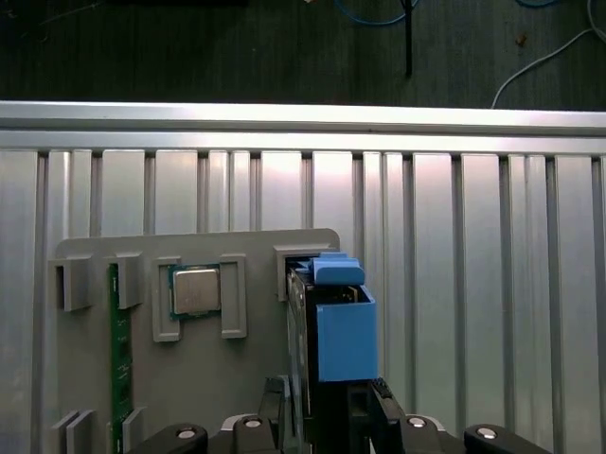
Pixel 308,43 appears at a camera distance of 44 inches.
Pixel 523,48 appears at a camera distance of 46 inches.
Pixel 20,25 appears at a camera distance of 42 inches.
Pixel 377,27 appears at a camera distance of 45 inches.
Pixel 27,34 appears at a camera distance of 42 inches.
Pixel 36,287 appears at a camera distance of 10 inches.
